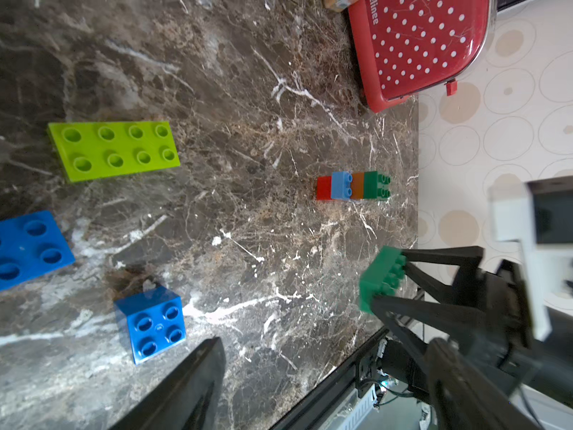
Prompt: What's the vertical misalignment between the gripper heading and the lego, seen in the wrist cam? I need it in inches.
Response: up: 2.1 inches

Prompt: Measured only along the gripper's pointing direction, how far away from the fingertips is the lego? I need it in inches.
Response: about 3.8 inches

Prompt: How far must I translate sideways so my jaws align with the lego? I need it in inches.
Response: left: 5.4 inches

